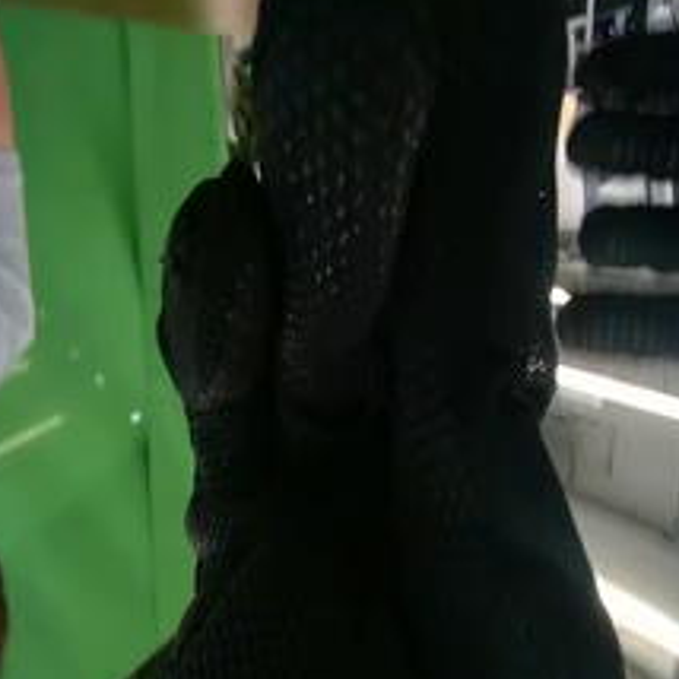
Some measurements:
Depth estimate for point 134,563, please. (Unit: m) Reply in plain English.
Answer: It's 1.005 metres away.
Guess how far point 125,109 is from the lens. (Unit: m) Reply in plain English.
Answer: It's roughly 0.899 metres from the lens.
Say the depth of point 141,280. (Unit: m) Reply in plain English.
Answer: It's 0.952 metres away.
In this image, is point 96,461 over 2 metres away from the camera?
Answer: No
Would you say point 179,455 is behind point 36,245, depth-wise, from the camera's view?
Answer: Yes
